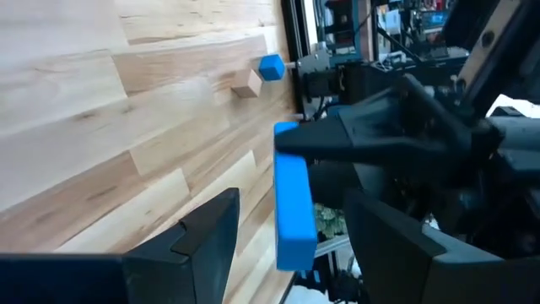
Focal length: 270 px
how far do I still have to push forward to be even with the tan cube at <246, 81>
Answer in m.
Something like 0.291 metres.
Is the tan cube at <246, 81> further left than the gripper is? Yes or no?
yes
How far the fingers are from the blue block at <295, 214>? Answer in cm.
The blue block at <295, 214> is 0.5 centimetres away.
